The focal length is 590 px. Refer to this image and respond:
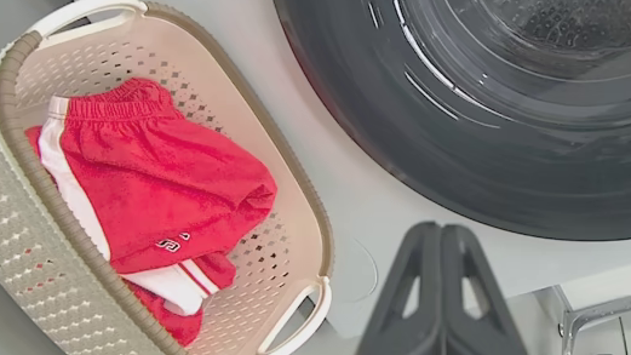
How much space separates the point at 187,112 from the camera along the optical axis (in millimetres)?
532

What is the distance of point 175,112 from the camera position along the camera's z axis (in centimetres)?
52.0

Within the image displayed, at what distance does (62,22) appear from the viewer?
42.7 centimetres

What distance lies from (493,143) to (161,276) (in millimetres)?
285

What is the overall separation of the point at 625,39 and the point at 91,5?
390 mm

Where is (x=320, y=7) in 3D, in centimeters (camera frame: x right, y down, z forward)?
(0.5, -12.4, 44.2)

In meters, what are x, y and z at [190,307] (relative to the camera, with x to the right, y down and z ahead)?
(-0.100, 0.108, 0.519)

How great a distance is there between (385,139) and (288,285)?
15.9 cm

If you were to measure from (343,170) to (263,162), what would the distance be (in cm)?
7.0

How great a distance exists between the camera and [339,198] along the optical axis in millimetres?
549

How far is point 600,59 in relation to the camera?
43.0 centimetres

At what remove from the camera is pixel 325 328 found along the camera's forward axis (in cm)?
66.8

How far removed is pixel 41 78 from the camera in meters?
0.433

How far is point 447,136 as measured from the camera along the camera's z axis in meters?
0.468

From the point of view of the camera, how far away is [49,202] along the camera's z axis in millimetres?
364

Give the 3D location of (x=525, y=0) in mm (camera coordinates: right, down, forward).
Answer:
(164, -140, 444)

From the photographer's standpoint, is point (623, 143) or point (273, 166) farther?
point (273, 166)

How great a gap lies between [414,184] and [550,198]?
111 mm

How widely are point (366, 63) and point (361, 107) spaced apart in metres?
0.034
